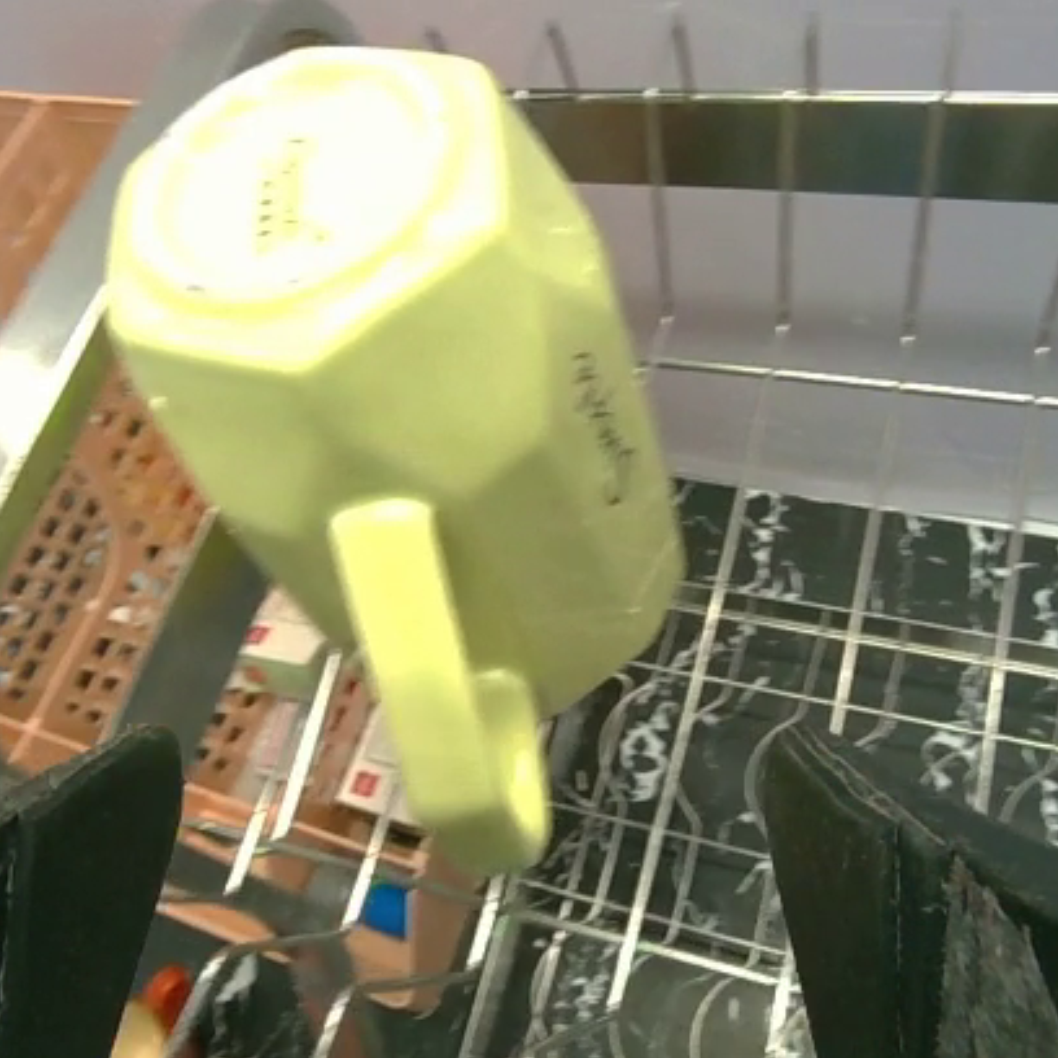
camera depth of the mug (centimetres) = 13
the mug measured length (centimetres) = 12
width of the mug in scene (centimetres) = 7
